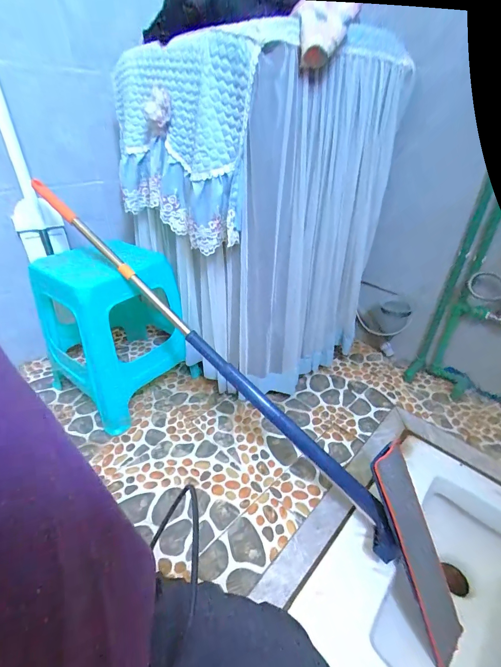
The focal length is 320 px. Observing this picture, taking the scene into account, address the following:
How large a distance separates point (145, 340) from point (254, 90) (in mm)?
1004

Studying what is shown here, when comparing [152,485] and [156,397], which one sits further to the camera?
[156,397]

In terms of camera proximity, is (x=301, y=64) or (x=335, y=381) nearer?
(x=301, y=64)

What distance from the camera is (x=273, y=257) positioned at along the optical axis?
813 mm

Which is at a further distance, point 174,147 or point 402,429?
point 402,429

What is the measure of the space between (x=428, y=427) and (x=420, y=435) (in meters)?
0.045

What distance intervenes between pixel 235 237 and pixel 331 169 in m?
0.324

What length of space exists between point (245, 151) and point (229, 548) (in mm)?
838

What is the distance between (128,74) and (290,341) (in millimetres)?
821

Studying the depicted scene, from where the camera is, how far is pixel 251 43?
1.869 feet

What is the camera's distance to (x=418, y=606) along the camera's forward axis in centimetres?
66.9

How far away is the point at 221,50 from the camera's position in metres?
0.622

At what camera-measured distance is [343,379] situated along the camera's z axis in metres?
1.156

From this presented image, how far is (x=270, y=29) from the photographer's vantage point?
0.618 metres

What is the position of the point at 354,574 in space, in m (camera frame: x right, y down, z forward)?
(0.216, 0.500, 0.665)

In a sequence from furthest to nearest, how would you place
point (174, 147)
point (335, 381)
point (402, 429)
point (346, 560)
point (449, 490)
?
point (335, 381) > point (402, 429) > point (449, 490) > point (174, 147) > point (346, 560)

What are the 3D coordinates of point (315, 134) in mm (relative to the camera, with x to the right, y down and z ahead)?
(146, -451, 726)

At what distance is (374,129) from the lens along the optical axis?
87.3cm

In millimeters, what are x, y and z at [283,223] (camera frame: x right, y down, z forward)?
(79, -261, 762)

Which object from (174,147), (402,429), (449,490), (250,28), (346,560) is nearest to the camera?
(250,28)

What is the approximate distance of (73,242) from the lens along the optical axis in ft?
3.490

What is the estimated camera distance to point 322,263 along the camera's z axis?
3.100 feet

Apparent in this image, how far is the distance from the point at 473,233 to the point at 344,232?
0.371 m
